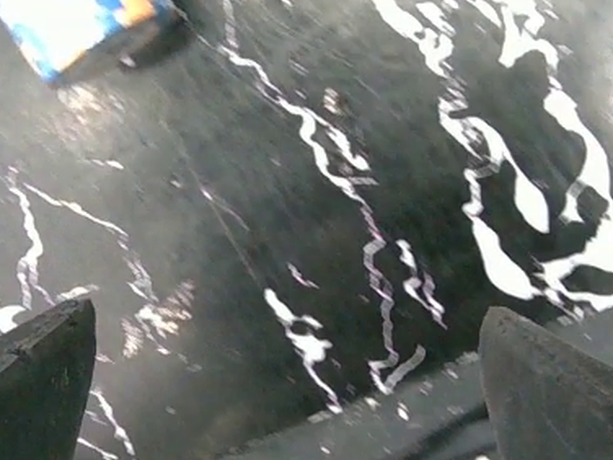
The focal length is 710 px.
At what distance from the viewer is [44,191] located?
0.225 m

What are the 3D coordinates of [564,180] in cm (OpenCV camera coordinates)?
(6.8, -1.3, 18.7)

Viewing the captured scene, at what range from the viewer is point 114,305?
0.761ft

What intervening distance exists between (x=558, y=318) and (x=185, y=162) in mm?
117

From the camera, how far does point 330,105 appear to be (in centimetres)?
19.5

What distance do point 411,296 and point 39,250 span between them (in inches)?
4.83

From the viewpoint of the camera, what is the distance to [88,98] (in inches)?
8.35

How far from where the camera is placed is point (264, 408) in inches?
9.05

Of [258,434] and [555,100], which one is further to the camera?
[258,434]

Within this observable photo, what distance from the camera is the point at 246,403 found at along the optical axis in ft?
0.758

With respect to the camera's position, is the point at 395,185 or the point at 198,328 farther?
the point at 198,328

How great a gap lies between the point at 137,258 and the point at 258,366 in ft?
0.169

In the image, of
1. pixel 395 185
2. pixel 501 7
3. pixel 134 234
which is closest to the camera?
pixel 501 7

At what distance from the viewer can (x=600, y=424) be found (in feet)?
0.302

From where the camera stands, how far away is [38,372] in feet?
0.383

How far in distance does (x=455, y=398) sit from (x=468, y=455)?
2.0cm

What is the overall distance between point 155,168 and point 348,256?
6.4cm

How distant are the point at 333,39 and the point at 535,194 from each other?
68 mm

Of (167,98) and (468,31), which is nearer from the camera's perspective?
(468,31)

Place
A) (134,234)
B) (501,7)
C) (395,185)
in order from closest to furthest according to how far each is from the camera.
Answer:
(501,7) < (395,185) < (134,234)

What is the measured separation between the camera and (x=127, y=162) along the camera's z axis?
0.215 m

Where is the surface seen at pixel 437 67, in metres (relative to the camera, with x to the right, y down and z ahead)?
(0.034, -0.042, 0.186)

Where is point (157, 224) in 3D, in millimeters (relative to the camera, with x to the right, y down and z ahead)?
(-46, -2, 219)
